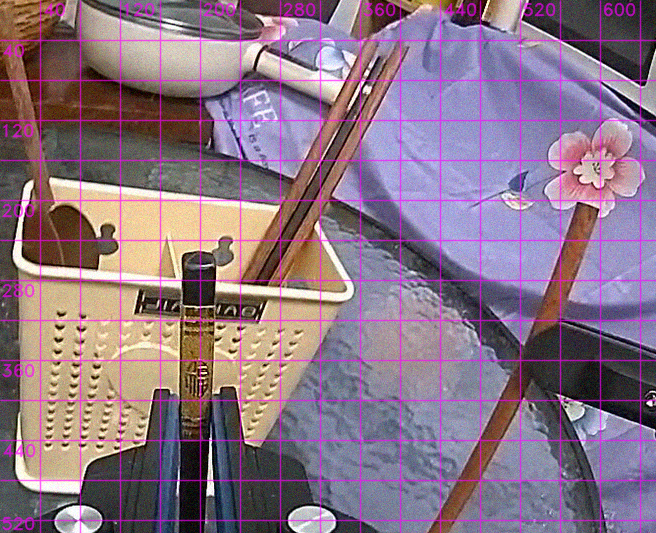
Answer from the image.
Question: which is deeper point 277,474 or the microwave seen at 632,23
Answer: The microwave seen at 632,23

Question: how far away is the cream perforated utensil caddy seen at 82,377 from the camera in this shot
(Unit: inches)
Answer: 9.6 inches

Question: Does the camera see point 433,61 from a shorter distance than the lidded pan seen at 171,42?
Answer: No

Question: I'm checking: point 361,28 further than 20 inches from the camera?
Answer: Yes

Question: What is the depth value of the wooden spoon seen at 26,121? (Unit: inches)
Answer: 9.1 inches

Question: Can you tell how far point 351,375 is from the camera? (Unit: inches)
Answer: 18.5 inches

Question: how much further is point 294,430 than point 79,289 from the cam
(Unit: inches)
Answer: 7.3 inches

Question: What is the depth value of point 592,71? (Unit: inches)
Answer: 37.8 inches

